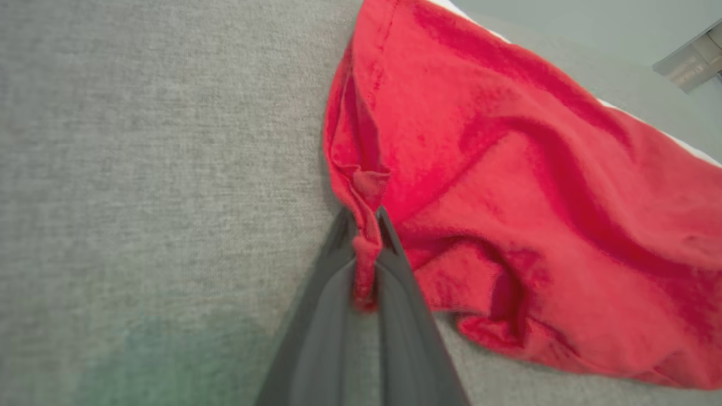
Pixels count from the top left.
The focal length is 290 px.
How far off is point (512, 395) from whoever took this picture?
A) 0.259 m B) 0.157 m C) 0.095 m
C) 0.095 m
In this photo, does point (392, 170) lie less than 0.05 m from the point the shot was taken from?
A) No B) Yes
A) No
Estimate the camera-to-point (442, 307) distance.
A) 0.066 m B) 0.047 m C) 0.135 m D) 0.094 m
D) 0.094 m
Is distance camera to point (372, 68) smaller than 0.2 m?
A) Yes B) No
A) Yes
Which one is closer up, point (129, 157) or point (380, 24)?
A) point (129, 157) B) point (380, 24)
A) point (129, 157)
